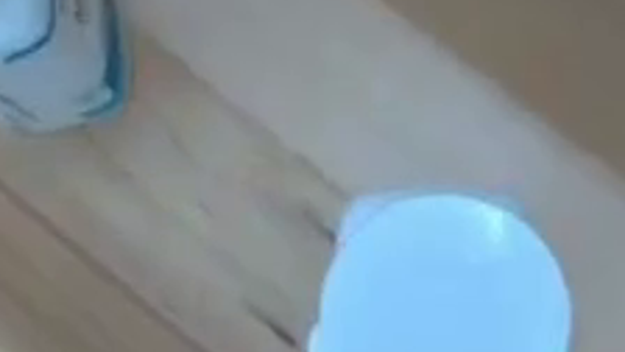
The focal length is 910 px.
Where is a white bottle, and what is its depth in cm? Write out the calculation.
Location: (442, 314)
Edge pixels: (313, 326), (570, 326)
Size in the image = 570 - 313 = 257 px
Real size ≈ 3.9 cm
Depth = focal length · real size / size in the image = 910 · 3.9 / 257 = 13.8 cm
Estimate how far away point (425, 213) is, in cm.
14.2
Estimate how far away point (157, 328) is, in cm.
23.3
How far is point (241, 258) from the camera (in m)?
0.231
